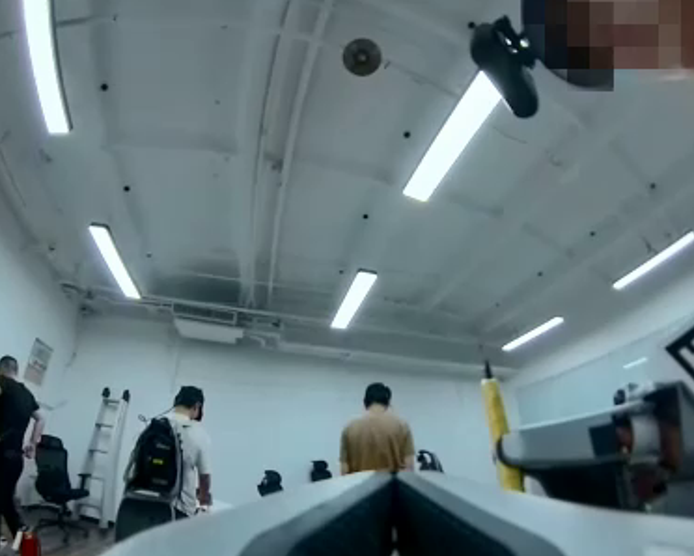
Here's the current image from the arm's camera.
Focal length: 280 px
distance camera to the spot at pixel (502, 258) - 3.45 m
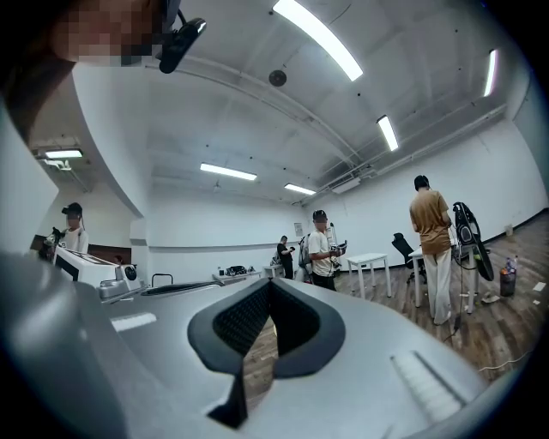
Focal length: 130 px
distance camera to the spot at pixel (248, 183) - 3.67 m
